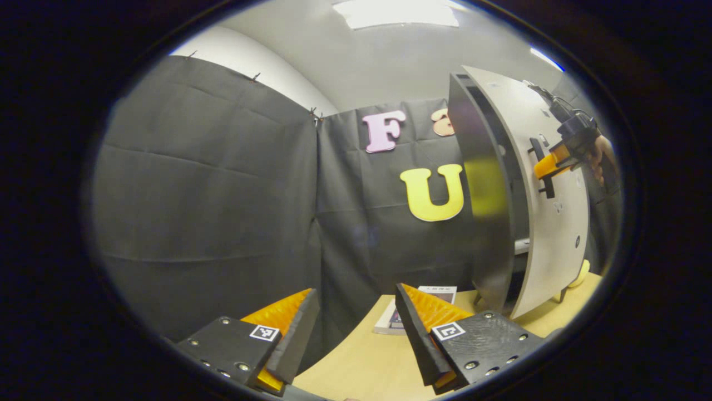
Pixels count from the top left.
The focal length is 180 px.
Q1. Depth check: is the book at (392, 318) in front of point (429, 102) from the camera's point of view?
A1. Yes

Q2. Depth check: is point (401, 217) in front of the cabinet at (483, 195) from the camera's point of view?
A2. No

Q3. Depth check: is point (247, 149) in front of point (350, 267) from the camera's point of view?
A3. Yes

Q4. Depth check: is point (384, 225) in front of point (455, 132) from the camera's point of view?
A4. No

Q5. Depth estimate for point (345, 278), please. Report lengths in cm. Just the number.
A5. 99.6

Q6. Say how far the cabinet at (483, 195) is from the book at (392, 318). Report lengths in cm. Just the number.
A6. 57.0

